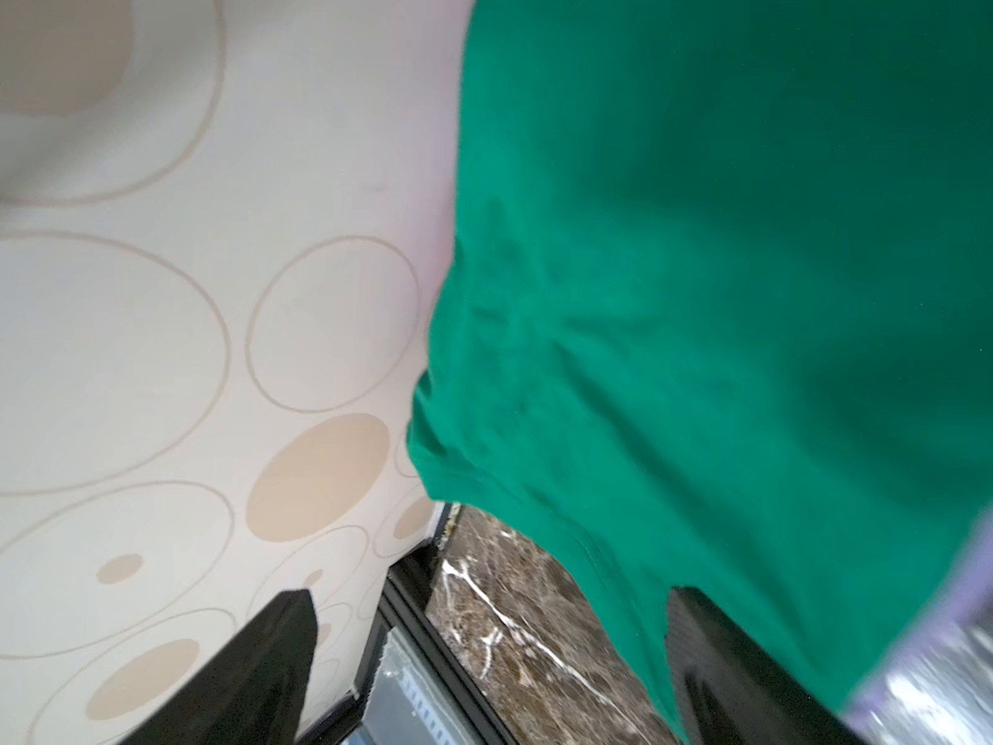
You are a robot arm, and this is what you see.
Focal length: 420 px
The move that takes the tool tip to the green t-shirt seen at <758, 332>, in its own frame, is 7.4 centimeters to the right, 4.6 centimeters up and 4.3 centimeters forward.
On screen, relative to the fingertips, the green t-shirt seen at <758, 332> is higher.
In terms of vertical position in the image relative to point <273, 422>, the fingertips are further down.
